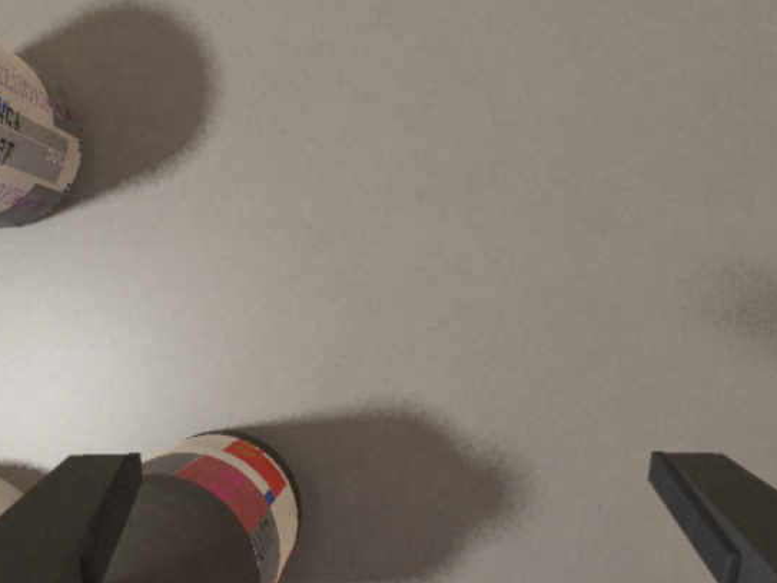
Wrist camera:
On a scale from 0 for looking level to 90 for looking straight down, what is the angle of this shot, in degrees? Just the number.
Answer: 88
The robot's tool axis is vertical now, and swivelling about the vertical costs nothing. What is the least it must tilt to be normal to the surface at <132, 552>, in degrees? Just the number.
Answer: 56
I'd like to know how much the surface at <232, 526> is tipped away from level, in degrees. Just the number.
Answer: 90
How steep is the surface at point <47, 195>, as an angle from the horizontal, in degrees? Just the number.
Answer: 90
